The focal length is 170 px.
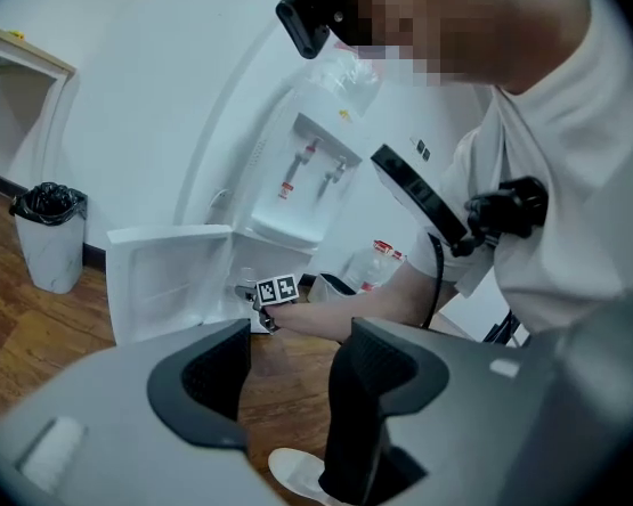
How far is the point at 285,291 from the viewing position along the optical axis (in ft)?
1.440

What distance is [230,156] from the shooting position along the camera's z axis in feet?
2.115

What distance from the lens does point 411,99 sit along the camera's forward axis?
0.933m

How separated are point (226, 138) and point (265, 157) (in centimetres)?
44.5

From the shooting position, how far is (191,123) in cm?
35.8

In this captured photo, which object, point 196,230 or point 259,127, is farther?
point 259,127

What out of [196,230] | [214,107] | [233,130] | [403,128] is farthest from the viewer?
[403,128]

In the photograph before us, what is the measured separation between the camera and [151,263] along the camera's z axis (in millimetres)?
244

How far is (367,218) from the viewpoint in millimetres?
1189

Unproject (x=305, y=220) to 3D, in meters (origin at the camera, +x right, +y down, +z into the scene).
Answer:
(-0.034, -0.100, 0.519)

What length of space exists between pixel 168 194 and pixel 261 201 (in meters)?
0.336

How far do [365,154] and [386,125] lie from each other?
791 millimetres

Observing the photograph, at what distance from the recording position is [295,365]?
0.598 m

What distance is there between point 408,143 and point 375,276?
1.032 metres

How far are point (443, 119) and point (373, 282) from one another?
1.635m

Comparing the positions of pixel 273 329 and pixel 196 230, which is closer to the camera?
pixel 196 230

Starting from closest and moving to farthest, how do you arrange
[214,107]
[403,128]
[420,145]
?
[214,107]
[403,128]
[420,145]

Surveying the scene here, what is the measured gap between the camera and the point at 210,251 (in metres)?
0.406

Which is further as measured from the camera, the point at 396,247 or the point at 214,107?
the point at 396,247

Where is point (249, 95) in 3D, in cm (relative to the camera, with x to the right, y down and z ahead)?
(-28.6, -69.6, 54.7)

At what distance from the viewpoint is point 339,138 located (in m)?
0.413

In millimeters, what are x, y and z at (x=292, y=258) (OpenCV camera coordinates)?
(-83, 18, 597)

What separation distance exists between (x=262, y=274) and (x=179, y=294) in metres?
0.298
